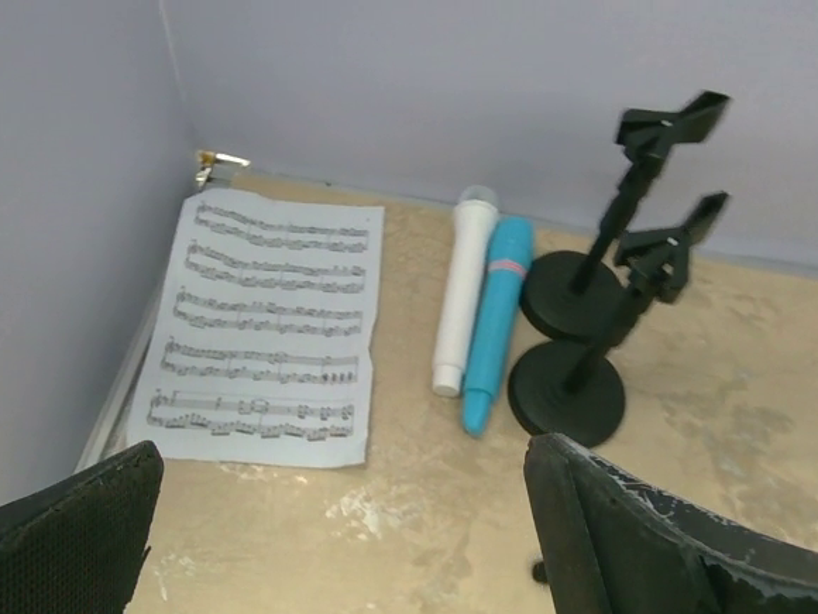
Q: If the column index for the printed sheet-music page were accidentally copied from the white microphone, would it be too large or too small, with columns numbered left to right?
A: too large
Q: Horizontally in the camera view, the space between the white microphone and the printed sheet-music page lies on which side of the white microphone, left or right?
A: left
